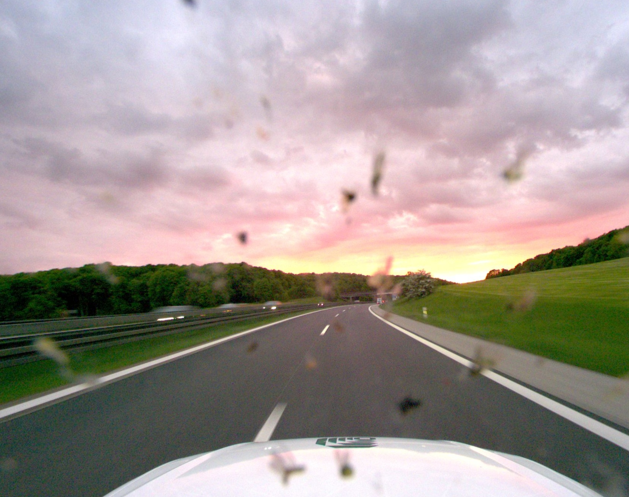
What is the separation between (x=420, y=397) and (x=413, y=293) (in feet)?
176

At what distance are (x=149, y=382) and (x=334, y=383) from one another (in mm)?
3501

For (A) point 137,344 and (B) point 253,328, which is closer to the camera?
(A) point 137,344

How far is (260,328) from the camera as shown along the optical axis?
19554 mm

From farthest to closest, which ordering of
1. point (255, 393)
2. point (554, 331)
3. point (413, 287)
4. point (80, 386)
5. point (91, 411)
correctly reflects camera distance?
point (413, 287), point (554, 331), point (80, 386), point (255, 393), point (91, 411)

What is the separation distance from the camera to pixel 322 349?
11.0 meters

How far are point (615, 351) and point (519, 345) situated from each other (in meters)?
2.96

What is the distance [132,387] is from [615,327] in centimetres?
1280

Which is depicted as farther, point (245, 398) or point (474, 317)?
point (474, 317)

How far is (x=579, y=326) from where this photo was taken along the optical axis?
11217mm

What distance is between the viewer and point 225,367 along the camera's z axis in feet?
27.3

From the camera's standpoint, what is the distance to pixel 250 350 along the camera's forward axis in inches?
441

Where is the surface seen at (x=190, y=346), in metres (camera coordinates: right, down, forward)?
(-4.12, 3.25, 12.31)

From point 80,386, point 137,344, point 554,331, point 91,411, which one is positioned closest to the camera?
point 91,411

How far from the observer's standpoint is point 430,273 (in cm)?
5618

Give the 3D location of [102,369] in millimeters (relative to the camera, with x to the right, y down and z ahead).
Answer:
(-4646, 2639, 8186)

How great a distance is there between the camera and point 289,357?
9.63 metres

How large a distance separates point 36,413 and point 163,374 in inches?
105

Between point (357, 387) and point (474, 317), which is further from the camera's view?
point (474, 317)

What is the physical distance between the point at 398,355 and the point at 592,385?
4.71 metres

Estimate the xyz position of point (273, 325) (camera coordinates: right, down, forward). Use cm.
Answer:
(-250, 472, 2248)

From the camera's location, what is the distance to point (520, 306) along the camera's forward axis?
1792 centimetres

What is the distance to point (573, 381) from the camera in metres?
5.91
